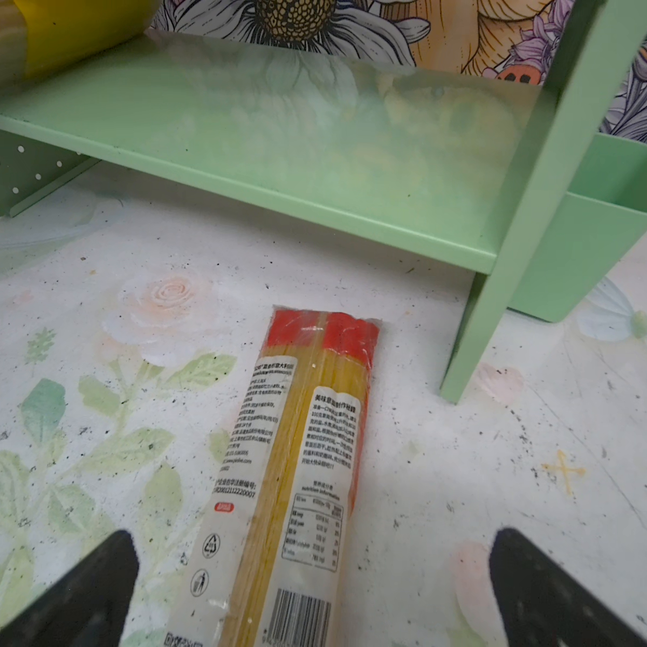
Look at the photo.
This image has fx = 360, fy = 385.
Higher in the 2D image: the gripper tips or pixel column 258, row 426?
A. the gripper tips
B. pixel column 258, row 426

B.

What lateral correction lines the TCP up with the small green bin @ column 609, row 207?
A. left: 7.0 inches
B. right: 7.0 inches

B.

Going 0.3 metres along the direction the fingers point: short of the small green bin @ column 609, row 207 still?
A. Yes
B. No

B.

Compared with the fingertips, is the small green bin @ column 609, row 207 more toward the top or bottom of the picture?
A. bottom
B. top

B.

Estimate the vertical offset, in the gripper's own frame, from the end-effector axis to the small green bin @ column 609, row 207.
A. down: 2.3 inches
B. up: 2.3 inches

B.

